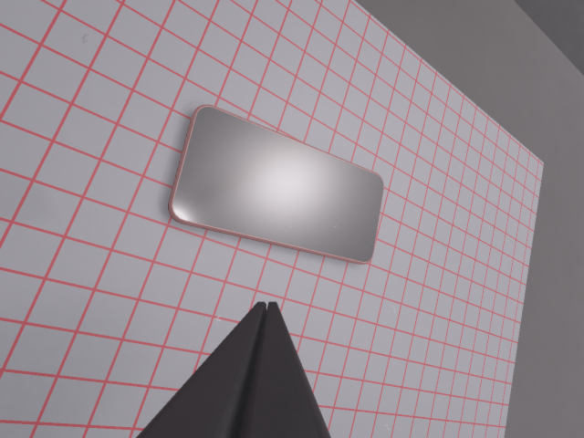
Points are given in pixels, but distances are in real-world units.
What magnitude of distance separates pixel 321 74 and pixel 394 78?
0.072m

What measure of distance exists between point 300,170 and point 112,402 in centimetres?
16.1

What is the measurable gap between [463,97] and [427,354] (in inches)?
9.39

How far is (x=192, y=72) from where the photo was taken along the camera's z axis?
17.2cm

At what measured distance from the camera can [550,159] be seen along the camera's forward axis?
364 millimetres

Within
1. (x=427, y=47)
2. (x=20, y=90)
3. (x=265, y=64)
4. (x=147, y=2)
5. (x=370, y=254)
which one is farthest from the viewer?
(x=427, y=47)

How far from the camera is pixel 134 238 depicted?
0.510 feet

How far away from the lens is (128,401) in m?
0.151

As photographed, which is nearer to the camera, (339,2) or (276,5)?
(276,5)

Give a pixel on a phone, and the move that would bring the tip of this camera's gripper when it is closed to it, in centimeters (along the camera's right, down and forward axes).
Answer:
(274, 189), offset (-0.4, -5.0, 9.1)

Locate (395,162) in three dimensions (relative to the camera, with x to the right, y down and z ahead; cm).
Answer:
(8.4, -4.6, 24.2)

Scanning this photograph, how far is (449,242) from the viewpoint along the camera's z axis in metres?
0.268

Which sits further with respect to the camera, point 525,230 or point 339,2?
point 525,230

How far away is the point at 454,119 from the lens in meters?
0.279

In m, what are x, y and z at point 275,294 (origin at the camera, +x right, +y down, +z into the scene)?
(-0.011, 0.048, 0.190)

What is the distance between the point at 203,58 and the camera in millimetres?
176

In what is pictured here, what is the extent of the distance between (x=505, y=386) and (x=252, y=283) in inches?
11.48

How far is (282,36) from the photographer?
0.200m
